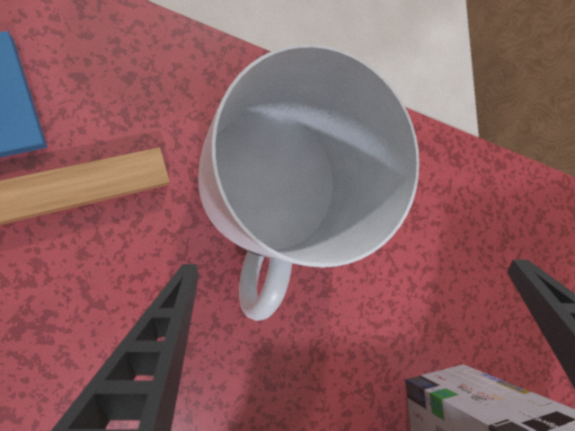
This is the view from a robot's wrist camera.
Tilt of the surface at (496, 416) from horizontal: 90 degrees
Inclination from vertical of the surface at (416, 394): 0 degrees
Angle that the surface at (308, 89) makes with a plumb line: 2 degrees
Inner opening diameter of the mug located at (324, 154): 3.6 inches
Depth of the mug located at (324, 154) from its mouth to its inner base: 3.2 inches
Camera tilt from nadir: 20 degrees
